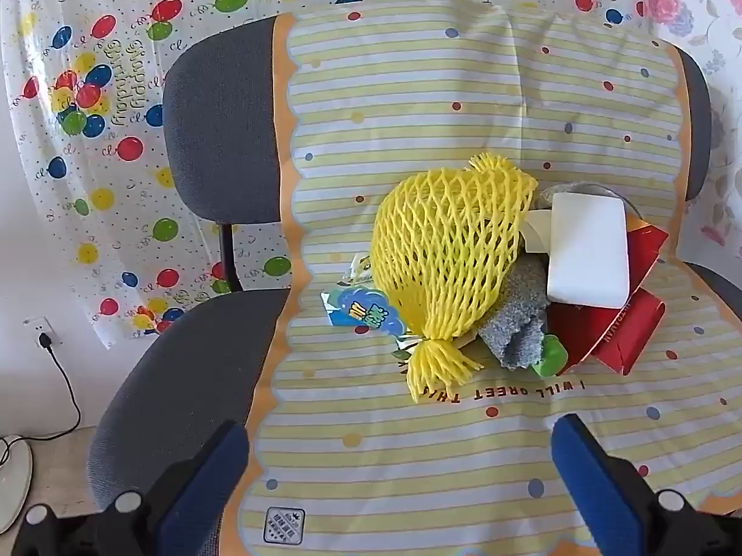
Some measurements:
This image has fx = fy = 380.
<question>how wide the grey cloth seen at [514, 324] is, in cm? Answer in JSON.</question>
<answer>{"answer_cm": 4.2}</answer>
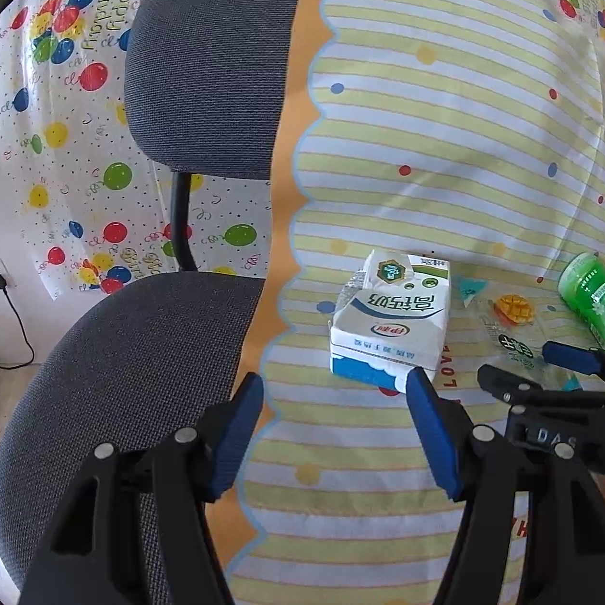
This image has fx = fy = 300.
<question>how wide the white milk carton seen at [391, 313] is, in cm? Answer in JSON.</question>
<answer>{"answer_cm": 7.0}</answer>
